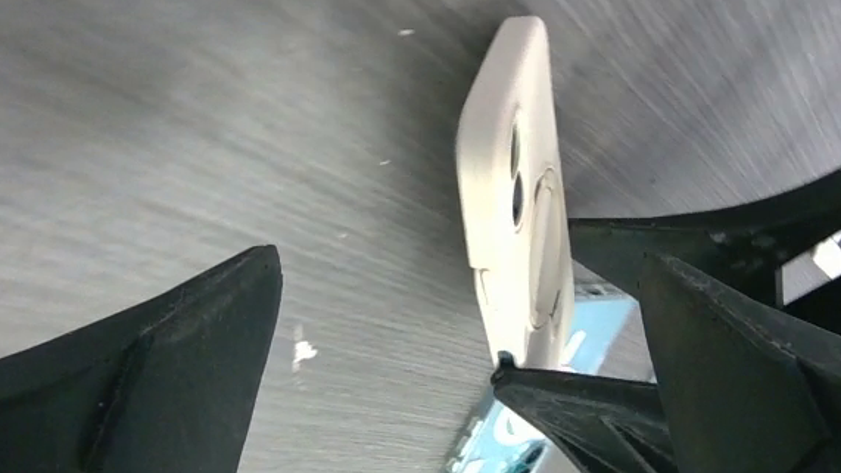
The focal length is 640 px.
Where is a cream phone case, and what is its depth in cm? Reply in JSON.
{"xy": [505, 139], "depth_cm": 16.5}
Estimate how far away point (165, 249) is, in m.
0.187
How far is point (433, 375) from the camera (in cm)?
29.6
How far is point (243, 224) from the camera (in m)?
0.197
